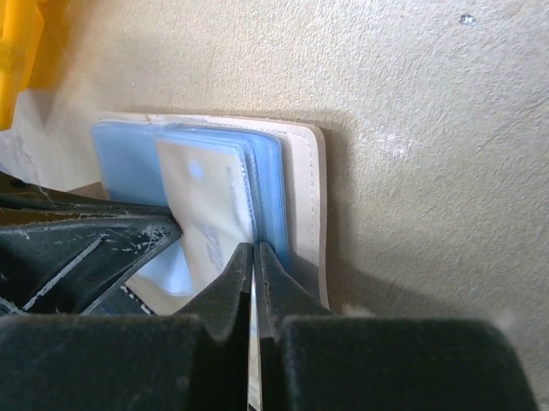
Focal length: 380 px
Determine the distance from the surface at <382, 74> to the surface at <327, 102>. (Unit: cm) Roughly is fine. about 2 centimetres
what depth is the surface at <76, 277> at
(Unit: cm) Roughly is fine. about 18 centimetres
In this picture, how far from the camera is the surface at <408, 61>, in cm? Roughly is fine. about 9 centimetres
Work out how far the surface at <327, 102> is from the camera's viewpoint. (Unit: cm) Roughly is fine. about 11 centimetres
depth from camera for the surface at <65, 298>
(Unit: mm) about 180 millimetres
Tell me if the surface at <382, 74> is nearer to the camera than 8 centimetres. no
